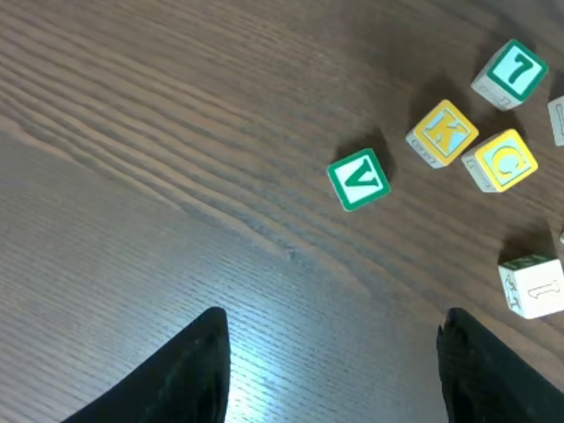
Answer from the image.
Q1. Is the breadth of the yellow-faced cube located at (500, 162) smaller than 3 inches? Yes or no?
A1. Yes.

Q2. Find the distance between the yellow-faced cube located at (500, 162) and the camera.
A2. I'd estimate 0.27 meters.

